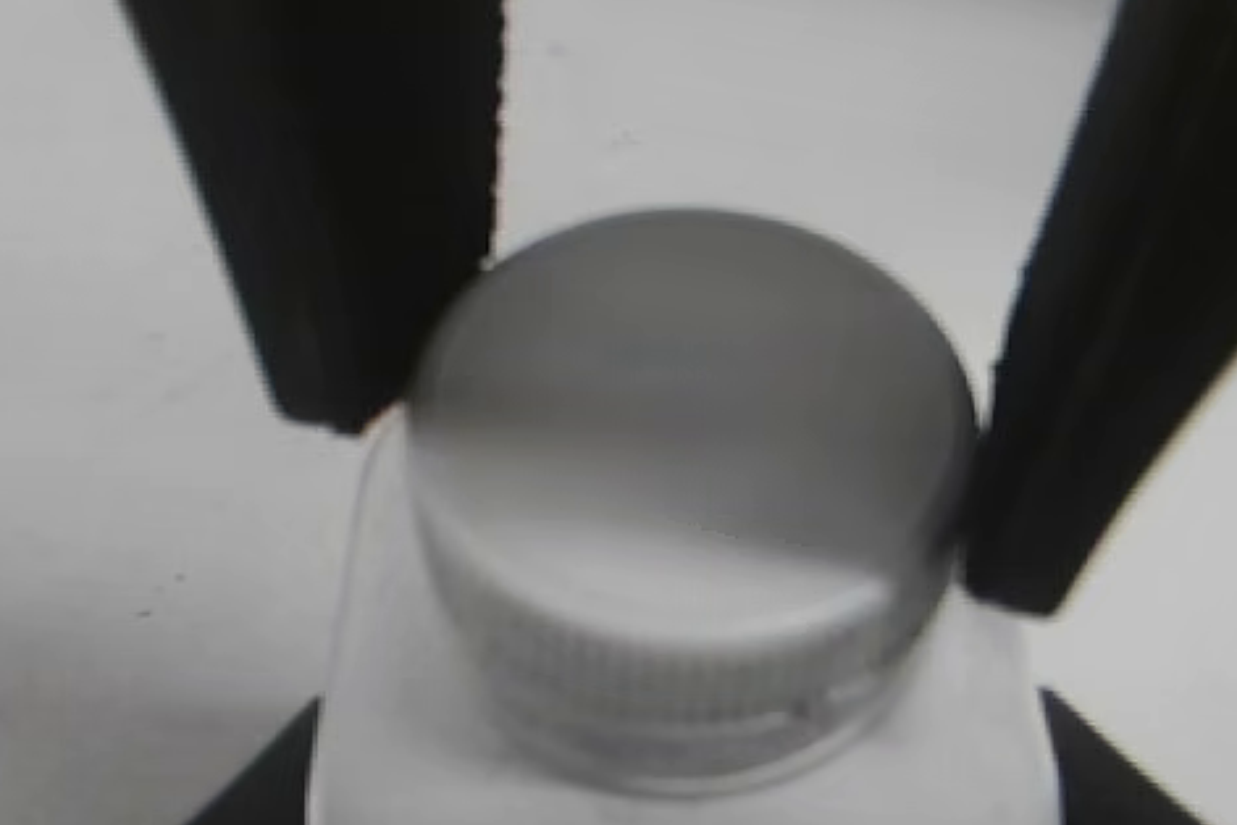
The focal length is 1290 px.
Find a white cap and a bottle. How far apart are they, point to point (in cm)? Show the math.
White cap: pixel (692, 426), depth ≈ 8.1 cm
Bottle: pixel (686, 776), depth ≈ 8.2 cm
Offset across the image ≈ 2.2 cm
Depth offset = 8.2 - 8.1 = 0.1 cm
Straight-line distance = √(offset across the image² + depth offset²) = √(2.2² + 0.1²) = 2.2 cm
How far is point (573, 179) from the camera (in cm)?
25.1
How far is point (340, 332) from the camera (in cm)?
8.1
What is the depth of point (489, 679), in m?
0.082
